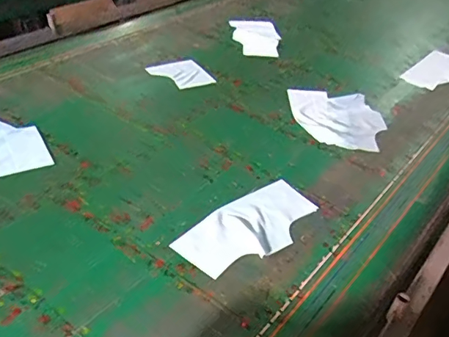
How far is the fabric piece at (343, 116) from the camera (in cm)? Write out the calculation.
Edge pixels: (294, 118), (386, 124)
Actual span ≈ 24.1 cm
Span in the image = √((386 - 294)² + (124 - 118)²) = 92 px
Focal length ≈ 460 px
Distance from the camera = focal length × actual span / span in the image = 460 × 24.1 / 92 = 120.5 cm
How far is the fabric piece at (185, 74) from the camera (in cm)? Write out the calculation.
Edge pixels: (145, 69), (216, 81)
Actual span ≈ 20.7 cm
Span in the image = √((216 - 145)² + (81 - 69)²) = 72 px
Distance from the camera = focal length × actual span / span in the image = 460 × 20.7 / 72 = 132.2 cm
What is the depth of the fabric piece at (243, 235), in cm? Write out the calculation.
Edge pixels: (185, 259), (309, 200)
Actual span ≈ 26.2 cm
Span in the image = √((309 - 185)² + (259 - 200)²) = 137 px
Distance from the camera = focal length × actual span / span in the image = 460 × 26.2 / 137 = 88.0 cm
